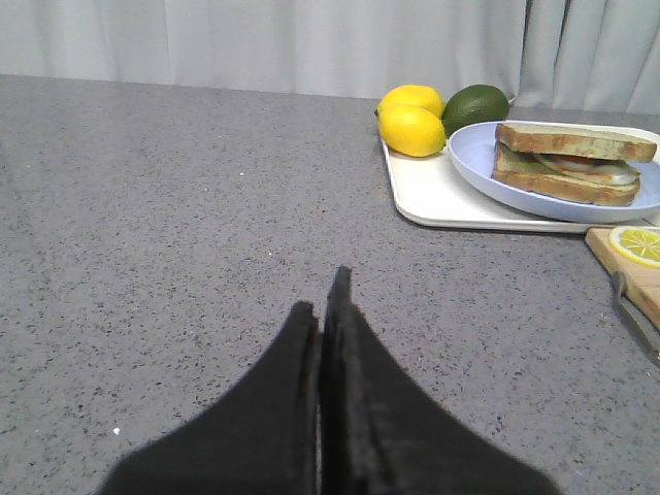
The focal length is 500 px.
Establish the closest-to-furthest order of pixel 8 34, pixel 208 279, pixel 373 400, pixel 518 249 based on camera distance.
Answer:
pixel 373 400 → pixel 208 279 → pixel 518 249 → pixel 8 34

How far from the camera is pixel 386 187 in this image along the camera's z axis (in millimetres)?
535

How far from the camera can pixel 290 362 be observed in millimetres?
91

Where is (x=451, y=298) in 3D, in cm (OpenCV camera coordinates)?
(9.1, 5.6, 38.4)

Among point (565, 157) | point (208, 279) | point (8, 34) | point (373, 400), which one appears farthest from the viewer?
point (8, 34)

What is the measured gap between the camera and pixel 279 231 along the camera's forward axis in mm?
450

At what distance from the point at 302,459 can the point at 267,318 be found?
295 mm

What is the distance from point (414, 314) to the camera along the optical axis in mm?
366

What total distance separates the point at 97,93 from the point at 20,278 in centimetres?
42.2

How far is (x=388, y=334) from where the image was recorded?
0.348 m

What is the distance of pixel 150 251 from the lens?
414 millimetres

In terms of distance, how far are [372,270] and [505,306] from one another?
0.104 meters

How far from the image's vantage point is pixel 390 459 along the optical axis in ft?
0.200

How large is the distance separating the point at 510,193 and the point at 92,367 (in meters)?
0.365

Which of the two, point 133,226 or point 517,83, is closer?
point 133,226

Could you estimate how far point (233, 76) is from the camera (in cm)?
75.9

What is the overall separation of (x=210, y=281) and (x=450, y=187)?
27.9 cm

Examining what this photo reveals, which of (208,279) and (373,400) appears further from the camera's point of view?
(208,279)

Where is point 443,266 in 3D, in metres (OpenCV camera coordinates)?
(0.093, 0.035, 0.418)

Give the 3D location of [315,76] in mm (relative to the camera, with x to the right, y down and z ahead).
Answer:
(-24, -223, 763)

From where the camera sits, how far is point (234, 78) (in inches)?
29.91

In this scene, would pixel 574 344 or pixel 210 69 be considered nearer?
pixel 574 344
